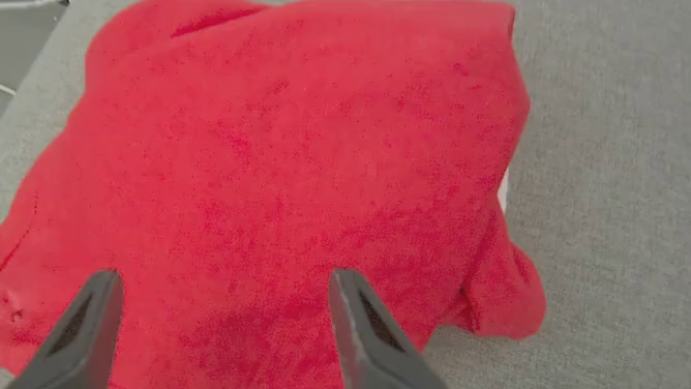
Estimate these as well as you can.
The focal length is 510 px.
Q: What's the depth of the surface at x=682, y=361 in this frame?
[a] 10.1 cm
[b] 20.7 cm
A: [b] 20.7 cm
Q: What's the depth of the surface at x=412, y=228 in this frame?
[a] 30.6 cm
[b] 17.4 cm
A: [b] 17.4 cm
Q: What's the depth of the surface at x=604, y=8 in this frame?
[a] 28.6 cm
[b] 41.0 cm
A: [a] 28.6 cm
Q: What's the depth of the surface at x=179, y=328 in this frame?
[a] 15.6 cm
[b] 26.9 cm
A: [a] 15.6 cm
Q: What's the depth of the surface at x=189, y=43 in this frame?
[a] 40.4 cm
[b] 57.8 cm
[c] 19.8 cm
[d] 28.3 cm
A: [c] 19.8 cm
Q: What's the depth of the surface at x=404, y=361 in this frame?
[a] 16.1 cm
[b] 4.1 cm
[c] 8.1 cm
A: [c] 8.1 cm
